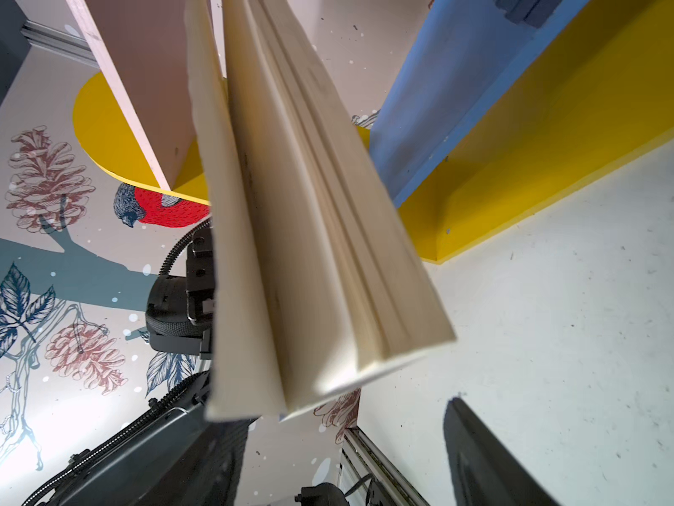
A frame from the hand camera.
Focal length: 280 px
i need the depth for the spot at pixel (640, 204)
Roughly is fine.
Close to 21 centimetres.
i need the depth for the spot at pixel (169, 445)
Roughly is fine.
Close to 29 centimetres.
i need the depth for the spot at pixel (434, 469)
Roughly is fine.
Close to 37 centimetres.
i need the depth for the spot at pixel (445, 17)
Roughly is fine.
Close to 27 centimetres.
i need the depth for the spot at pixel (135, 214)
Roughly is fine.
Close to 70 centimetres.
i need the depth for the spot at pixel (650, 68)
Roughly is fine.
Close to 21 centimetres.
